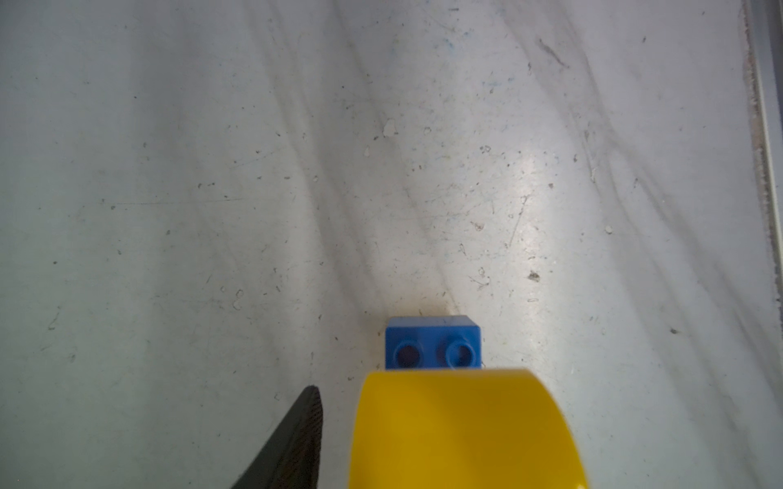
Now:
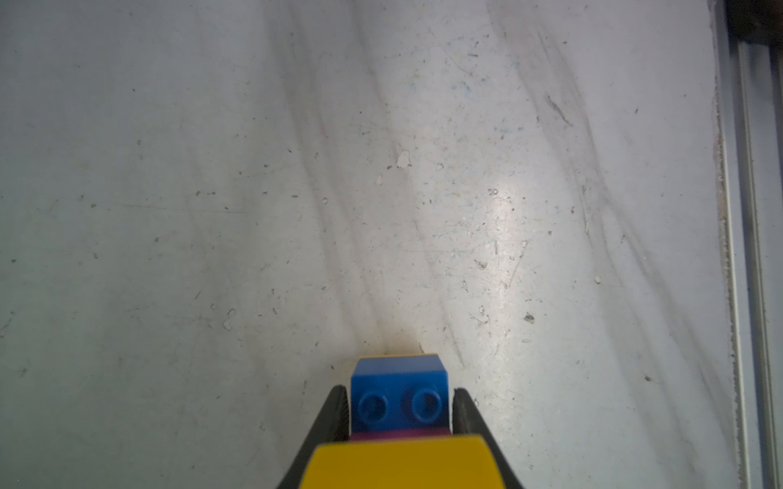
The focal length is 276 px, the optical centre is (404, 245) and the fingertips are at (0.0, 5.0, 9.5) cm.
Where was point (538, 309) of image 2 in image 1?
[543, 267]
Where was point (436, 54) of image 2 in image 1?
[414, 15]
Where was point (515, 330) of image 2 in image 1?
[519, 289]
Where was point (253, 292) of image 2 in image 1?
[257, 273]
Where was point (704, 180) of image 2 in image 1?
[733, 106]
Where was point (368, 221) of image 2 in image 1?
[359, 194]
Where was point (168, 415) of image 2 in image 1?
[193, 389]
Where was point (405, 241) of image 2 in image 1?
[397, 210]
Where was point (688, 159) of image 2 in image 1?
[711, 85]
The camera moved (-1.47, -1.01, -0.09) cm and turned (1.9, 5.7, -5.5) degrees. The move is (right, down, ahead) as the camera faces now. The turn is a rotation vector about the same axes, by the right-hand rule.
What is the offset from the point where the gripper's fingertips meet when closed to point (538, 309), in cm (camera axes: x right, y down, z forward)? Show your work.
Match in image 1: (543, 267)
Lens distortion: small
Without the rotation = (543, 267) rotated by (-1.9, -5.7, 5.5) degrees = (508, 287)
Disparity in x = 508 - 538 = -30 px
Pixels from centre = 508 - 404 = 104 px
Depth = (focal length * move right - pixels from centre * move ahead) / disparity = (276 * (-1.47) - 104 * (-0.09)) / (-30) = (-405.72 - (-9.36)) / (-30) = -396.36 / (-30) = 13.2 cm
Right of the camera ~ 6.4 cm
Down from the camera ~ 2.9 cm
From the fingertips = (right, down, depth) - fingertips = (6.4, 2.9, 13.2) - (0.0, 5.0, 9.5) = (6.4, -2.1, 3.7) cm
Between the fingers? no
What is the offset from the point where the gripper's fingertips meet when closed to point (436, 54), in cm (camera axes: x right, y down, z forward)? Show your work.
Match in image 1: (414, 15)
Lens distortion: small
Without the rotation = (414, 15) rotated by (-1.9, -5.7, 5.5) degrees = (408, 31)
Disparity in x = 408 - 436 = -28 px
Pixels from centre = 408 - 404 = 4 px
Depth = (focal length * move right - pixels from centre * move ahead) / disparity = (276 * (-1.47) - 4 * (-0.09)) / (-28) = (-405.72 - (-0.36)) / (-28) = -405.36 / (-28) = 14.5 cm
Right of the camera ~ 1.6 cm
Down from the camera ~ -9.5 cm
From the fingertips = (right, down, depth) - fingertips = (1.6, -9.5, 14.5) - (0.0, 5.0, 9.5) = (1.6, -14.5, 5.0) cm
Between the fingers? no
